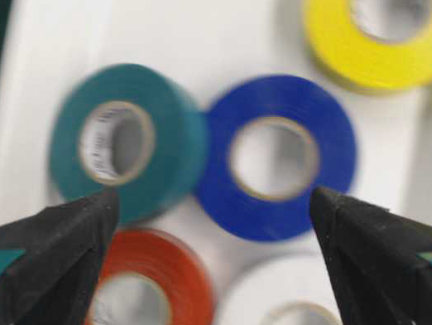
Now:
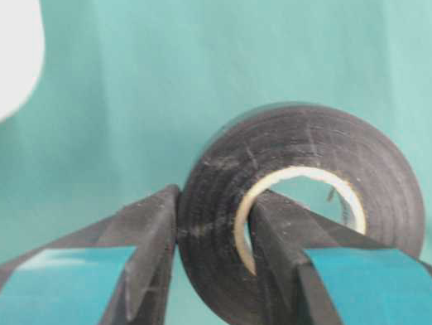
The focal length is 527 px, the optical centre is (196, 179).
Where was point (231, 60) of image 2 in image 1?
out of view
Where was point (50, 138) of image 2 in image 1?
out of view
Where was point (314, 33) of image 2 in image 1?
out of view
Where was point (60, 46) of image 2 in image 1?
out of view
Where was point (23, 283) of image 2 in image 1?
out of view
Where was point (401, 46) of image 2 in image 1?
out of view
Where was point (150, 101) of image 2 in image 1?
out of view
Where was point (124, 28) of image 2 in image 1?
out of view
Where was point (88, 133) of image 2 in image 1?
out of view
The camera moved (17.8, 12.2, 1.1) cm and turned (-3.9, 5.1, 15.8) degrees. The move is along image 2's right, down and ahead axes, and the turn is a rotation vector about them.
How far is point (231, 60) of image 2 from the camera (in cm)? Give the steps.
Match in image 1: out of view, so can't triangulate
Depth: about 23.7 cm
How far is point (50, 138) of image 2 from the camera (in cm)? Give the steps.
Match in image 1: out of view, so can't triangulate
Depth: about 24.2 cm
